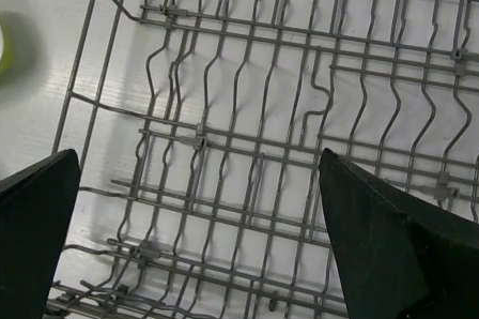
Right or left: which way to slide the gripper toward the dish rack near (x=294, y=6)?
Right.
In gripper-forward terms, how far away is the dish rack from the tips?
277 mm.
